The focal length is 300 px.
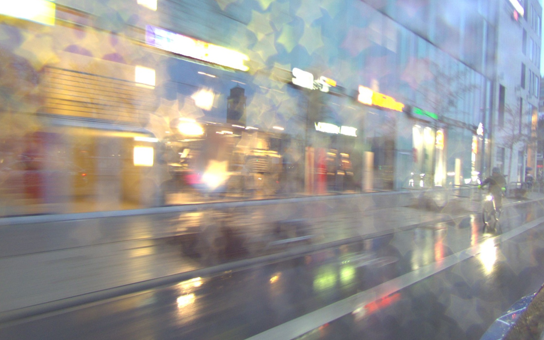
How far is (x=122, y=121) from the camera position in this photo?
7865mm

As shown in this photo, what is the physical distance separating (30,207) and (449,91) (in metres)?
14.8

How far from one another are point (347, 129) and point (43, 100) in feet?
42.4

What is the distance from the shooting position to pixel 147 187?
835cm

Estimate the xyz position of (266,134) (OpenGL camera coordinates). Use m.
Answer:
(-0.66, 4.15, -36.77)

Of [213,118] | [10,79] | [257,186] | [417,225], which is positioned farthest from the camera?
[257,186]

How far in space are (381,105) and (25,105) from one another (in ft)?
48.3

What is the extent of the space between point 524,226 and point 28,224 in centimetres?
1269

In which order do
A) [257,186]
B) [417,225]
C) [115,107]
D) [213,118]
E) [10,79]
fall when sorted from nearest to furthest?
[10,79] → [115,107] → [417,225] → [213,118] → [257,186]

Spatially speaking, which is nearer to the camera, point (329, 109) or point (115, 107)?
point (115, 107)

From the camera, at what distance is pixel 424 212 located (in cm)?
1094

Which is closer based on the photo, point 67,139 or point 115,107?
point 67,139

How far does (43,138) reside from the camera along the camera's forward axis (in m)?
6.79

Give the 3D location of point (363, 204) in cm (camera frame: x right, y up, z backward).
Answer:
(355, -129, -1200)

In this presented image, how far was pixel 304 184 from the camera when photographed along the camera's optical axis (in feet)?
59.8

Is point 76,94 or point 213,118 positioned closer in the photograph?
point 76,94

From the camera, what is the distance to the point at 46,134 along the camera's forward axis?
22.4 ft

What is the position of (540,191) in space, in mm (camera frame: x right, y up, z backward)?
(19575, -1525, -22837)

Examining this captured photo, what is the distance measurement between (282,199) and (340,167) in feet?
11.9

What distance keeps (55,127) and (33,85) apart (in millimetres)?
939

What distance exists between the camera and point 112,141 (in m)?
7.75

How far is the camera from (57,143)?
6.96m

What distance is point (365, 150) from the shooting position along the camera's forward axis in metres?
15.1
